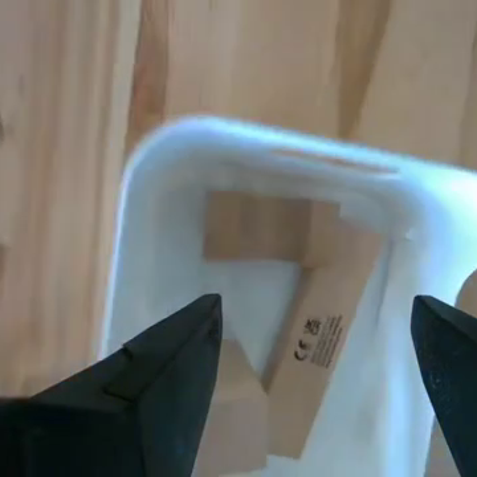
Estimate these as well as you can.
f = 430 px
How much do the fingers need to go left or right to get in line with the white tray seen at (x=457, y=225)? Round it.
right by 8 centimetres
How far are the gripper fingertips from the plain wooden block seen at (x=316, y=347)? Round it.
11 centimetres
How far does the arm still need to advance before the fingertips are even with the white tray seen at (x=457, y=225)? Round it.
12 centimetres
